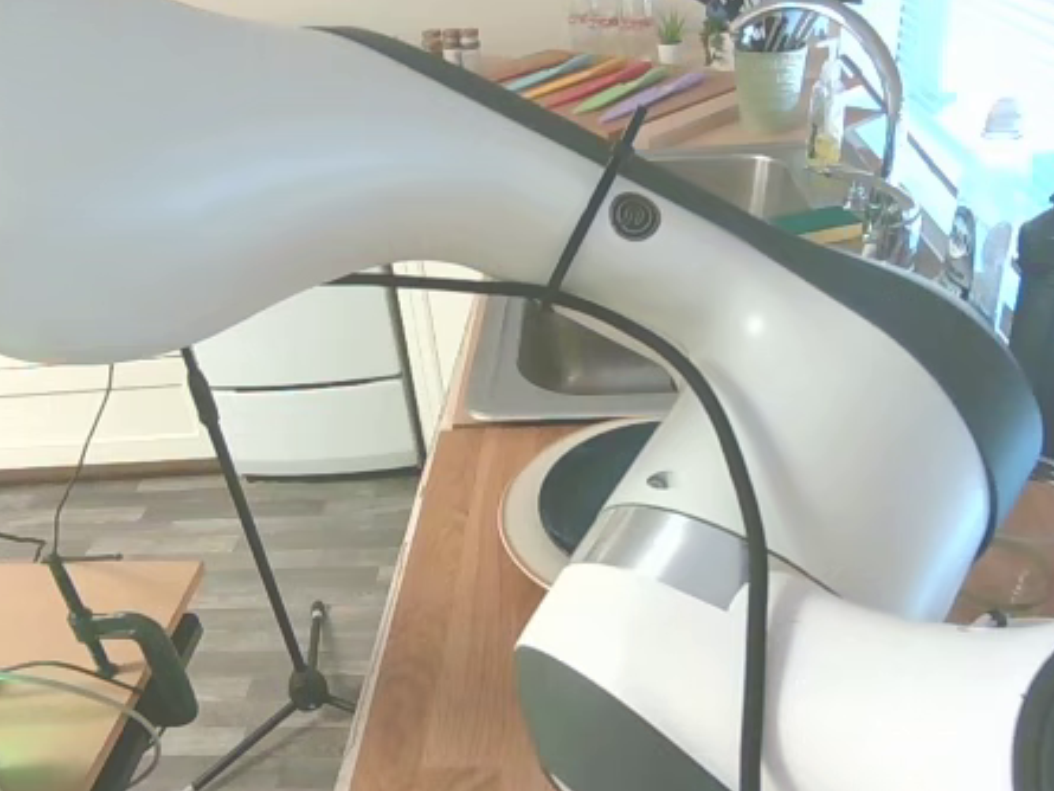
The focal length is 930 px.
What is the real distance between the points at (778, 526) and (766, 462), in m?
0.02
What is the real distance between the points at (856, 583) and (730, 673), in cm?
4.1
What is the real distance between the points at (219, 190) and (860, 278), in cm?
17.3
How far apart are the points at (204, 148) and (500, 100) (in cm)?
8.6
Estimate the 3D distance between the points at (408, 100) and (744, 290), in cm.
10.7
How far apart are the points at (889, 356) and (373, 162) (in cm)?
14.7
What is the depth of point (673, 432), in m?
0.26
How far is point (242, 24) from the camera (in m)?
0.25
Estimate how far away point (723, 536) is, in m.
0.22
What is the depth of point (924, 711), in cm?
17.8
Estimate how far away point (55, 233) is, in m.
0.22
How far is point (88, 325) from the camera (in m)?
0.24
